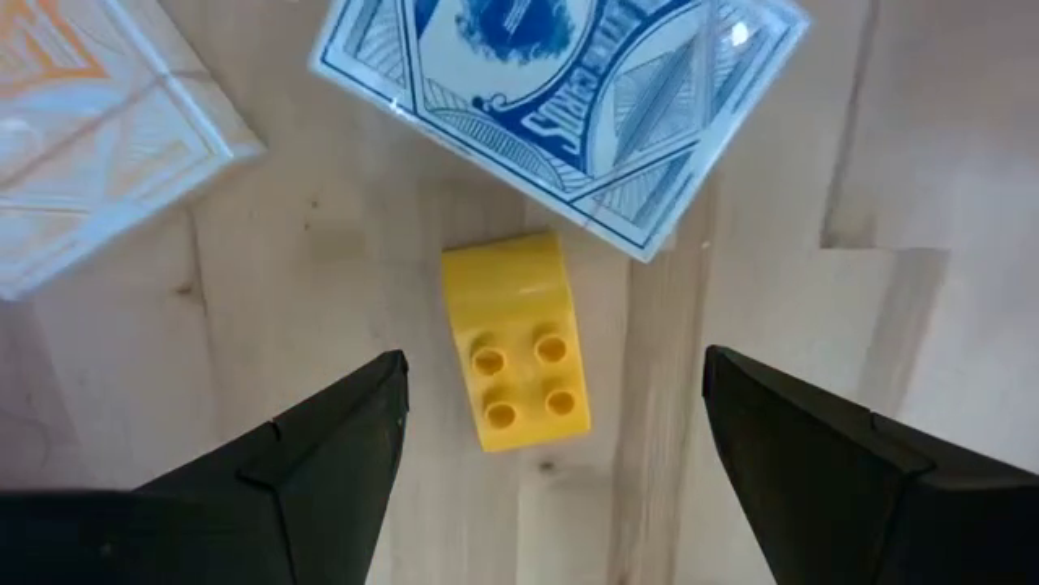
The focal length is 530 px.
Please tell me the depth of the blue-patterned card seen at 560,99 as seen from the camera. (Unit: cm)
12.6 cm
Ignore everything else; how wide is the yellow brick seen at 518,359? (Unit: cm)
3.3 cm
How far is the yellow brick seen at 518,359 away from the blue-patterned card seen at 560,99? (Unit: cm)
6.9 cm
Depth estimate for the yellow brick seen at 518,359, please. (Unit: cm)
14.9 cm
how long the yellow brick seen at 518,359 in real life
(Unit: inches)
2.3 in
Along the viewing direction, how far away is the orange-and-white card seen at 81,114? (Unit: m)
0.123 m
